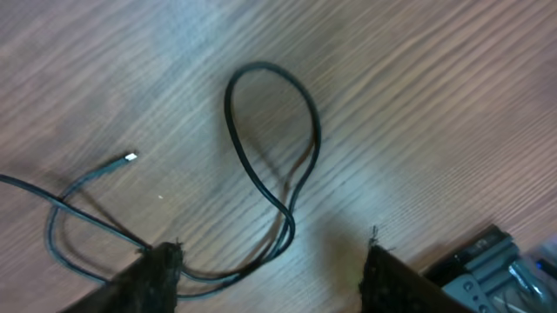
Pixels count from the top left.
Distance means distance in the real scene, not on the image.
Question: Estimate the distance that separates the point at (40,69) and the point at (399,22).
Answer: 0.253 meters.

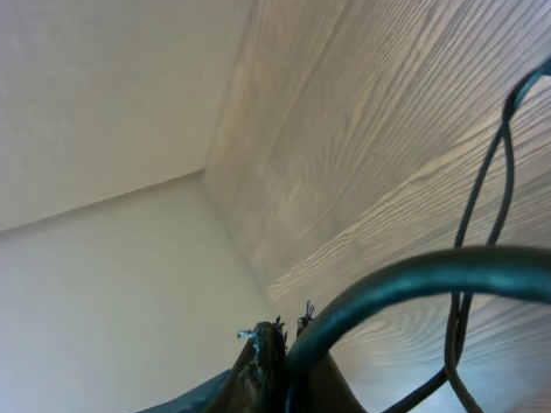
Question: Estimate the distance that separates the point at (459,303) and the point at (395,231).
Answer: 0.123 meters.

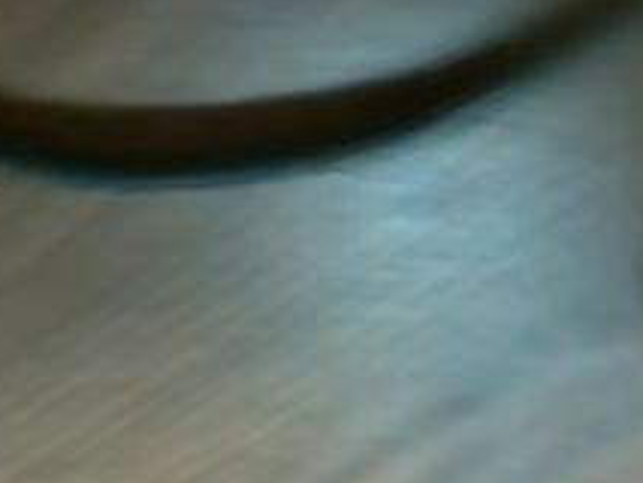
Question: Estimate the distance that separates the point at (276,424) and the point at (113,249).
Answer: 0.032 meters.

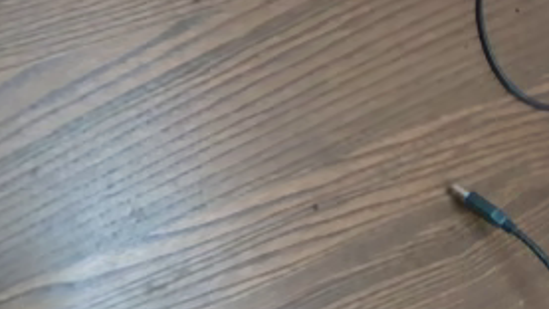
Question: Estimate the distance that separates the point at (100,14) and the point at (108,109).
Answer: 0.061 meters.

